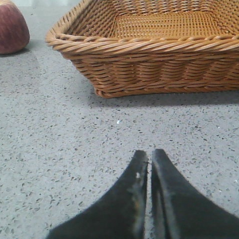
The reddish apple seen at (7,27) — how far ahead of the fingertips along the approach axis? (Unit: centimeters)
24.7 cm from the fingertips.

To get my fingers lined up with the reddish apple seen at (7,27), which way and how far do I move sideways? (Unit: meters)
About 0.180 m to the left, I think.

